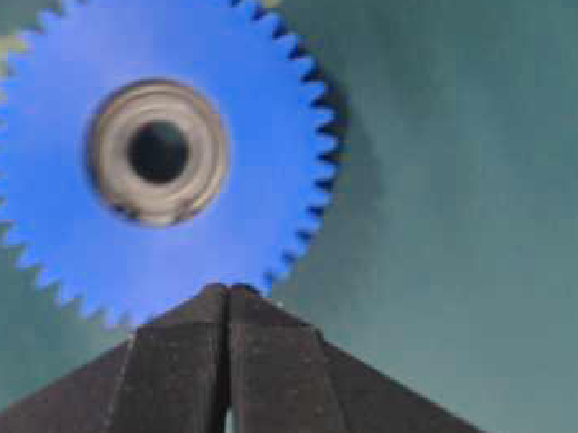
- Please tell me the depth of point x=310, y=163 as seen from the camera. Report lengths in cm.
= 24.5
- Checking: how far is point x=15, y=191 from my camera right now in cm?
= 24.9
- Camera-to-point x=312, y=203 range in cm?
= 24.6
